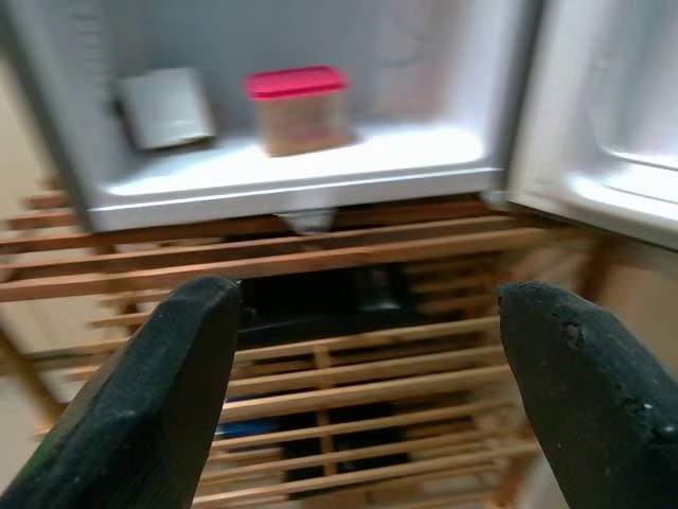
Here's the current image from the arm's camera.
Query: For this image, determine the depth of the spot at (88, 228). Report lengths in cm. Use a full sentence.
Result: The z-distance from the camera to the spot at (88, 228) is 39.7 centimeters.
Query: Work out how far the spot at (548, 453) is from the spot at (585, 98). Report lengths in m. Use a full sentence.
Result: The real-world distance between the spot at (548, 453) and the spot at (585, 98) is approximately 0.268 meters.
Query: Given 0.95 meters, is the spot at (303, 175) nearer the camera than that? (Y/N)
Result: Y
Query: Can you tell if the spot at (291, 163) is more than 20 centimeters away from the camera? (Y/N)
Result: Y
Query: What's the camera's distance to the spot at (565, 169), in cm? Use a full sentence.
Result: The spot at (565, 169) lies at roughly 29.0 centimeters from the camera.
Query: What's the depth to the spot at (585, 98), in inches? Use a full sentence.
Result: From the viewpoint of this photo, the spot at (585, 98) is 10.9 inches away.
